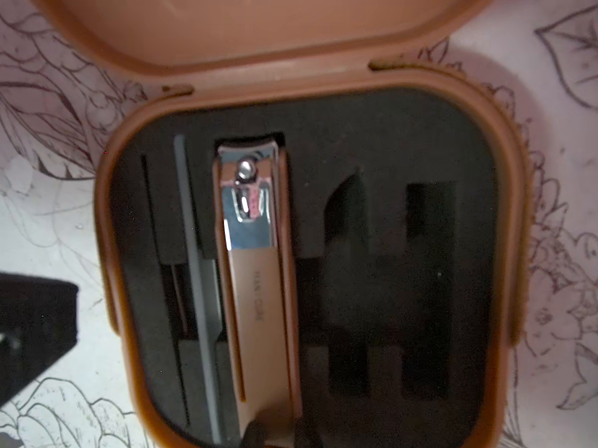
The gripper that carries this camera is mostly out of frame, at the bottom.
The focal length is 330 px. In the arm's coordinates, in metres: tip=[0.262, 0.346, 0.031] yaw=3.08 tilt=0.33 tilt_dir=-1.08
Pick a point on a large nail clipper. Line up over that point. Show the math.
Large nail clipper: at (253, 266)
Going straight down, the gripper lands at: (281, 438)
Gap right in the picture ≈ -0.008 m
Gap up in the picture ≈ 0.048 m
Picture right, in the arm's axes = (cos(yaw), sin(yaw)) = (cos(3.08), sin(3.08)) = (-0.998, 0.062)
Picture up, in the arm's axes = (-sin(yaw), cos(yaw)) = (-0.062, -0.998)
Move = gap right × picture right + gap up × picture up = -0.008 × (-0.998, 0.062) + 0.048 × (-0.062, -0.998) = (0.005, -0.048) m
New position = tip + move = (0.262, 0.346) + (0.005, -0.048) = (0.267, 0.298) m
Length of the move = √(0.005² + (-0.048)²) = 0.048 m
Lined up already (within 0.02 m)? 0.048 ≥ 0.02, so no
